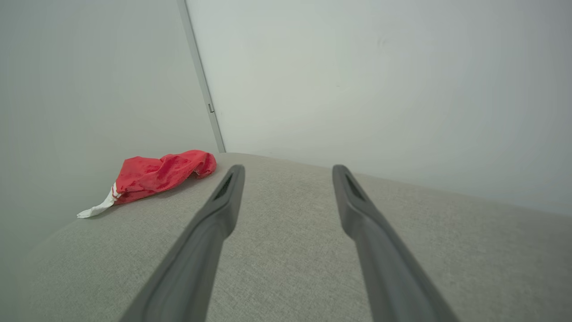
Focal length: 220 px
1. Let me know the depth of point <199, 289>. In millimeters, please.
62 mm
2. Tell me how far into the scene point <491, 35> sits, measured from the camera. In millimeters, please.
371 mm
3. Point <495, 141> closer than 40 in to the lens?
Yes
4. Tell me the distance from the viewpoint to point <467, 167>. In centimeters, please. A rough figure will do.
46 cm
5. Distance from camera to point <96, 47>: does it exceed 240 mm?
Yes
